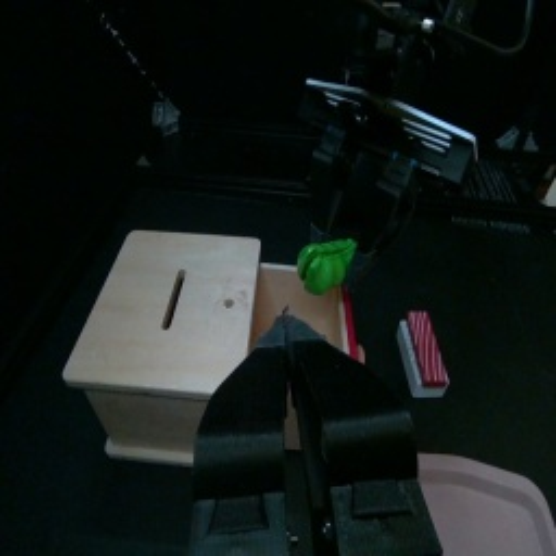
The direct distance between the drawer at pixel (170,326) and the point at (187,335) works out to 0.020 metres.
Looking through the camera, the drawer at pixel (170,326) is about 0.307 metres away.
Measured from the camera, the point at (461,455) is 0.355 metres away.
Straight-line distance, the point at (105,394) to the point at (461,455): 0.354 metres.
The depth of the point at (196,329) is 0.303 metres.
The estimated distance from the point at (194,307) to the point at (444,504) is 0.279 metres.
